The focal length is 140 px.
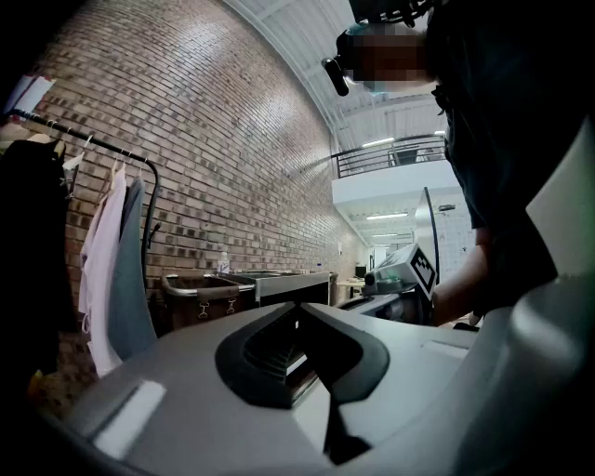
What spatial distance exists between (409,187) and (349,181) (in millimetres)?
1259

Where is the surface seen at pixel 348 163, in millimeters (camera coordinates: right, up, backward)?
(1264, 1847, -3168)

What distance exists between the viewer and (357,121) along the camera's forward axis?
11.080ft

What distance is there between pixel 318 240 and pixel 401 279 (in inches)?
82.28

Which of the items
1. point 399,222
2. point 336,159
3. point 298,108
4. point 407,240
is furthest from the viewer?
point 407,240

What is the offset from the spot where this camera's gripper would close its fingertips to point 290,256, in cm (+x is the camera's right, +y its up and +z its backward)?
(-8.7, -16.4, -146.6)

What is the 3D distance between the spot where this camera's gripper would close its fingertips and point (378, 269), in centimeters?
16.7

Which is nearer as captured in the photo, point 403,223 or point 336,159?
point 336,159

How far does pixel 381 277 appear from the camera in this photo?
0.207 m

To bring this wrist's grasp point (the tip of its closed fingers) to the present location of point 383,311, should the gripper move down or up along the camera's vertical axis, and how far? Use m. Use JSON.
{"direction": "down", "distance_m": 0.042}

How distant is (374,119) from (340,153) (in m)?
1.864

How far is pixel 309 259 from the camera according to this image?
6.375ft

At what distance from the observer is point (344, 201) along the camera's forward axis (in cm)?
290.2

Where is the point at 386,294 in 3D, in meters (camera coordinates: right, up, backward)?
(0.129, -0.083, -0.176)

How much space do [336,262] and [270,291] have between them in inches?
102.75

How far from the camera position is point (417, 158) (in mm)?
2342

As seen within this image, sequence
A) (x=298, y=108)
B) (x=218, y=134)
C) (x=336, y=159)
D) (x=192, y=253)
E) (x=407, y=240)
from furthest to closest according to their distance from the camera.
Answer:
1. (x=407, y=240)
2. (x=336, y=159)
3. (x=298, y=108)
4. (x=218, y=134)
5. (x=192, y=253)

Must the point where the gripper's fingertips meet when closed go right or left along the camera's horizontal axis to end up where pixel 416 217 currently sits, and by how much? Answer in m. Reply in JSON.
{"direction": "right", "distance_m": 1.637}

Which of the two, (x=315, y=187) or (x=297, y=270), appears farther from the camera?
(x=315, y=187)

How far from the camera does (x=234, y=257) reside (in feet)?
3.199

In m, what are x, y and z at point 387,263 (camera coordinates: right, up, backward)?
(0.150, -0.045, -0.211)

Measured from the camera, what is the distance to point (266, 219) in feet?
4.201

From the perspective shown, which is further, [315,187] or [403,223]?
[403,223]

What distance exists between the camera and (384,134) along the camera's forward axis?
3465 mm

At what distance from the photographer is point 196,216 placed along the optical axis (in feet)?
2.475

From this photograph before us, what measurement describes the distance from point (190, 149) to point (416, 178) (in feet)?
11.314

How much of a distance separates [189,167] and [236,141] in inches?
19.97
